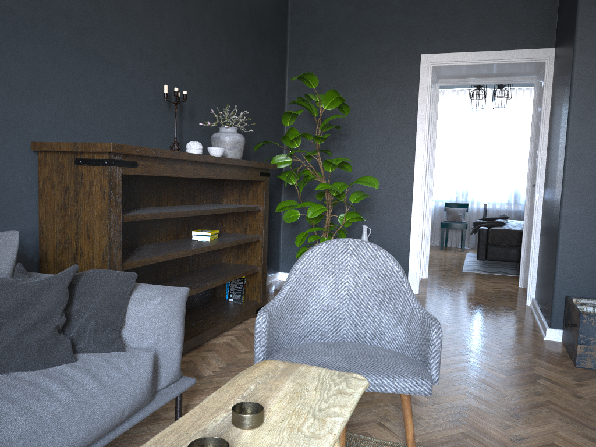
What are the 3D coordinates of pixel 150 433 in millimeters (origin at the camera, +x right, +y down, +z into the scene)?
(-595, 813, 2081)

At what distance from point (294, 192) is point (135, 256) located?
2882mm

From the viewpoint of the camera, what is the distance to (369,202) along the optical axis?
5.14 meters

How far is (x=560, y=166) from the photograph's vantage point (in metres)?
3.70

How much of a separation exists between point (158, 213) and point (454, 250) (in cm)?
694

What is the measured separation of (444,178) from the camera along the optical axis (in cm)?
922

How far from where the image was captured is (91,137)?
9.05ft

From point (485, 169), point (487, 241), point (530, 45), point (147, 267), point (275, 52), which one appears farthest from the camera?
point (485, 169)

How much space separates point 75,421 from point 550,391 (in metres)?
2.31

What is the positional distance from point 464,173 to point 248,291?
6.23 meters

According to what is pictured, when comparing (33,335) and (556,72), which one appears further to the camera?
(556,72)

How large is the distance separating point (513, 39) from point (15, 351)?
182 inches

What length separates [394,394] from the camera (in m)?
2.56

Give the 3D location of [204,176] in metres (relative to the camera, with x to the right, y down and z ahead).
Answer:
(-0.56, -0.33, 3.06)

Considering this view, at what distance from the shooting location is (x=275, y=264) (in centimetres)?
539

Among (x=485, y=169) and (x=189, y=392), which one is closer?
(x=189, y=392)

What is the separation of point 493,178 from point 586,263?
576 centimetres

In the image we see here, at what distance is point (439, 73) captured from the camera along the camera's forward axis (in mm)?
5378

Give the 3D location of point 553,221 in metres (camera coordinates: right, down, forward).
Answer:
(1.91, -0.08, 3.85)

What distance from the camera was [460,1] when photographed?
473 centimetres

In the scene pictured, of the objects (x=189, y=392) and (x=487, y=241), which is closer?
(x=189, y=392)

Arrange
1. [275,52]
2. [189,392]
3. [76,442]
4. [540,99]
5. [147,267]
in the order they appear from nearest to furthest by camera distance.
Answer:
[76,442] → [189,392] → [147,267] → [275,52] → [540,99]

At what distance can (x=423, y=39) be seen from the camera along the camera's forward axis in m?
4.85
